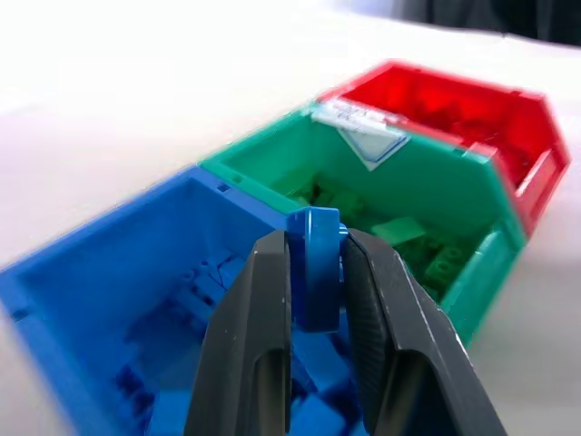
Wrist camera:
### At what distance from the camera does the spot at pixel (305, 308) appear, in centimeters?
8.8

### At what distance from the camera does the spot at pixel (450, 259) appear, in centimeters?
22.9

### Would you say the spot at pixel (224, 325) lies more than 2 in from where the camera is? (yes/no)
Yes

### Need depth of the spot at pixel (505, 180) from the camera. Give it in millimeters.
217

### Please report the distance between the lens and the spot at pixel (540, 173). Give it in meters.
0.258

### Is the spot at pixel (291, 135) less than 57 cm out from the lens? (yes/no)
Yes

